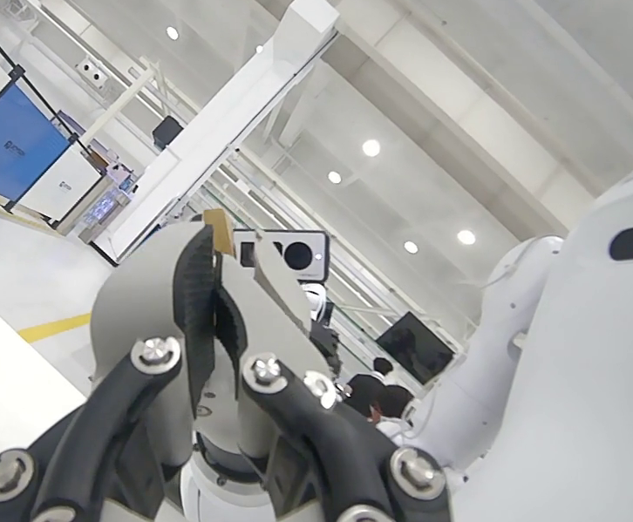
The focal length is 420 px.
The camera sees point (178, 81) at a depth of 7981 millimetres.
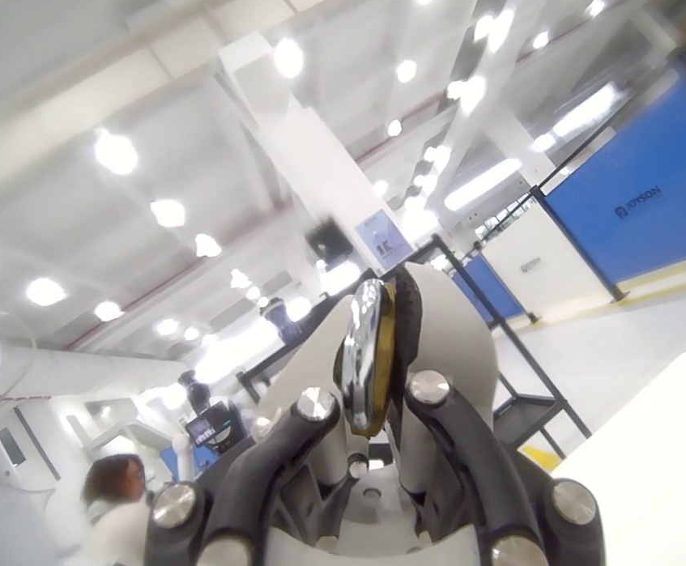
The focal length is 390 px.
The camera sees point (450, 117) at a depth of 5807 millimetres.
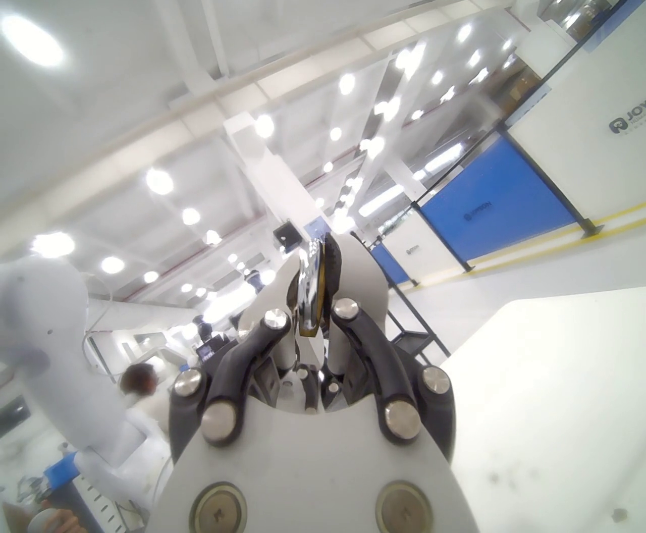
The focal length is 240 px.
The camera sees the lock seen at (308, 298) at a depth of 102 millimetres.
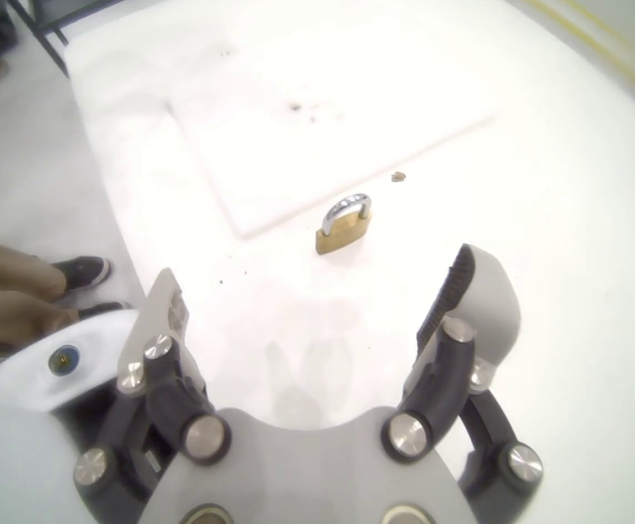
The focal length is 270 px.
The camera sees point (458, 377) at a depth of 63 millimetres.
